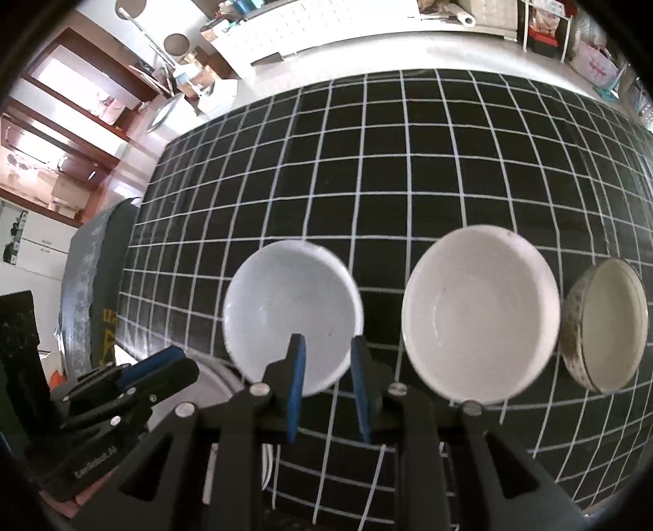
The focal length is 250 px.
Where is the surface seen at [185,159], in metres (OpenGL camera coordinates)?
(-0.264, 0.219, -0.374)

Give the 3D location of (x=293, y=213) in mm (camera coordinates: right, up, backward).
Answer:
(-35, 67, -258)

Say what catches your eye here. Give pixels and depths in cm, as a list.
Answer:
- checked cloth [408, 163]: 22.4 cm

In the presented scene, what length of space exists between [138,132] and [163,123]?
156.8 centimetres

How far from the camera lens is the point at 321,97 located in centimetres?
28.8

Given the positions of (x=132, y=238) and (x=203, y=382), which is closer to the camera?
(x=203, y=382)

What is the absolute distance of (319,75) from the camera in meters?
0.93

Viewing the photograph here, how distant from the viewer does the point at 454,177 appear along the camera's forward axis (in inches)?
8.08

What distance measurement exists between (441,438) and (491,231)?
0.13 metres

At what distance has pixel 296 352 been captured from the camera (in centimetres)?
9.7

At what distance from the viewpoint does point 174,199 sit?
35.4cm

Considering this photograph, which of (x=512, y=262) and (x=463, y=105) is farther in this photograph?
(x=463, y=105)

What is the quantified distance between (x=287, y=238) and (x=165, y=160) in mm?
403

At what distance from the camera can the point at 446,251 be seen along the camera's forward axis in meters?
0.15

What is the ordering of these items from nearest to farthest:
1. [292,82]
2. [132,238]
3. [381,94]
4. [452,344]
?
[452,344], [381,94], [132,238], [292,82]

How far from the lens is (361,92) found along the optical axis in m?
0.27

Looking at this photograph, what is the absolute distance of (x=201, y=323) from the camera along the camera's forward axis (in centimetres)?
27.4

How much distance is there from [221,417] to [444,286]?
158 mm
